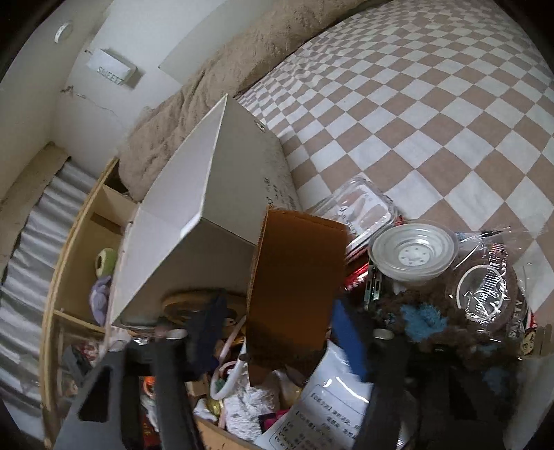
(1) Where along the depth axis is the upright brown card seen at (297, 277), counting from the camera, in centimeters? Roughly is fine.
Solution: About 9 centimeters
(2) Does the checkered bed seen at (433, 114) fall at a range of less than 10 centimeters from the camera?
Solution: No
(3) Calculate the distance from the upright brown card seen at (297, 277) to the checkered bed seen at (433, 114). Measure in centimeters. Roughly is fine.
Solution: About 22 centimeters
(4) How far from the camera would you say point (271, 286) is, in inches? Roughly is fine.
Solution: About 4 inches
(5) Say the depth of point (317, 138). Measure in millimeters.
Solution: About 261 millimeters
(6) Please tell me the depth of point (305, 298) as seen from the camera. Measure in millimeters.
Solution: About 96 millimeters
